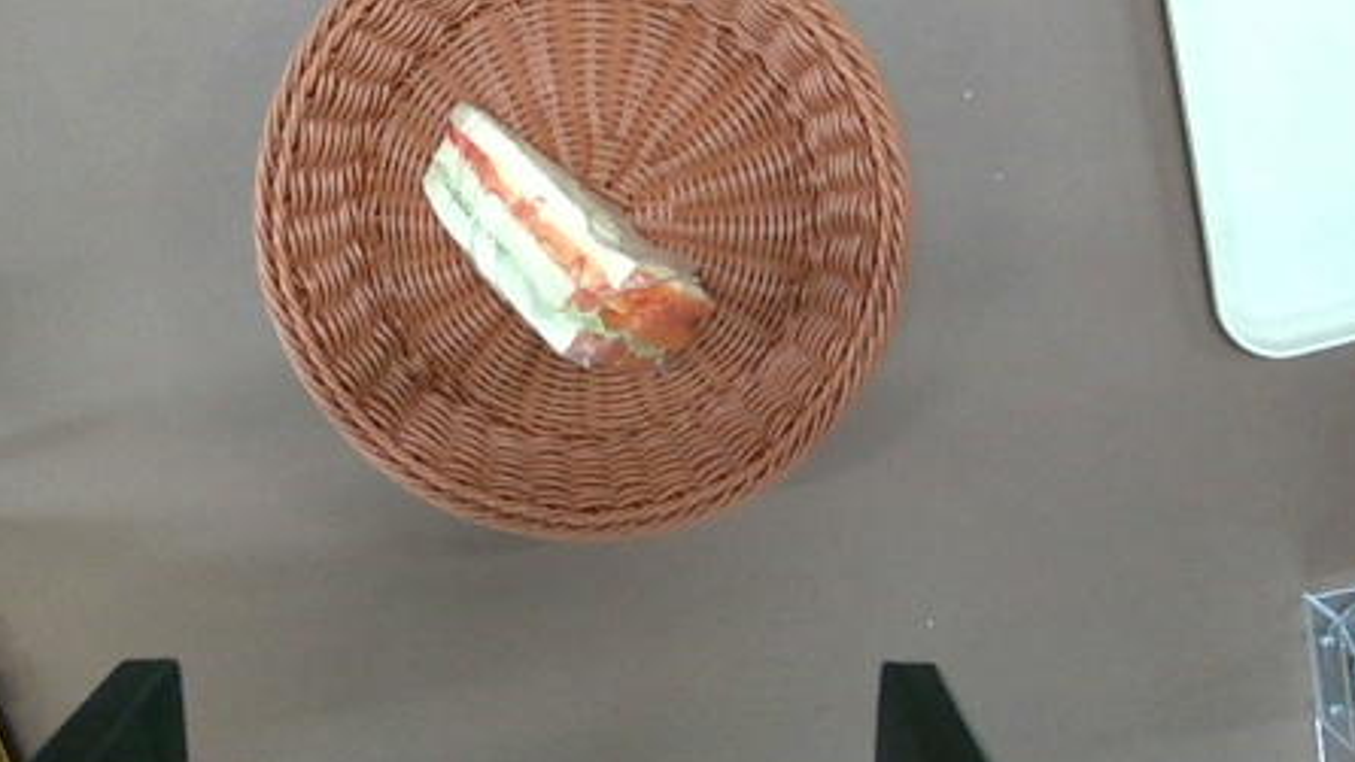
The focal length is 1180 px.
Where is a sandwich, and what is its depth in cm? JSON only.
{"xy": [560, 241], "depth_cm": 47.4}
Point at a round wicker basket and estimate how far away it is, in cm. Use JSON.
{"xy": [360, 381], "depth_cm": 55.5}
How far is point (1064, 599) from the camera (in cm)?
61.9
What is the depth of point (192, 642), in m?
0.63
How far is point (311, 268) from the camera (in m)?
0.55
